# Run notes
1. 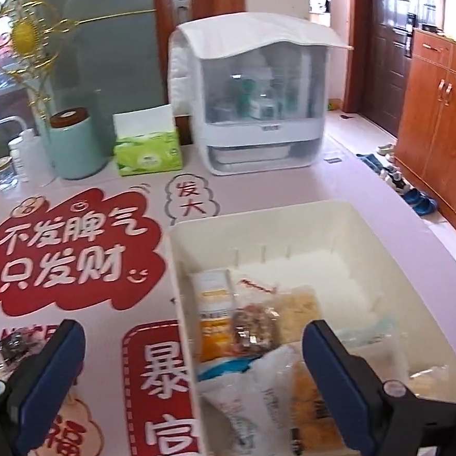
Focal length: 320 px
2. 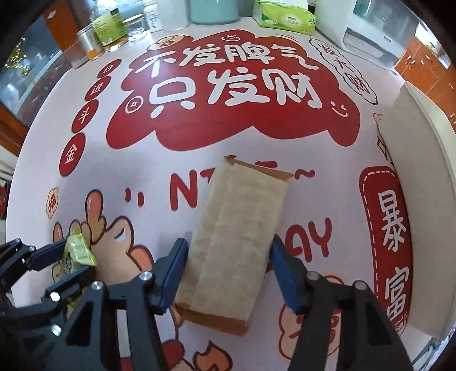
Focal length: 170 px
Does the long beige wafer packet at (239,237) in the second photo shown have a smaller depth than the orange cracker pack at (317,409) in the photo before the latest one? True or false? True
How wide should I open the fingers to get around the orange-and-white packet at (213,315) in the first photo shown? About 3.9 cm
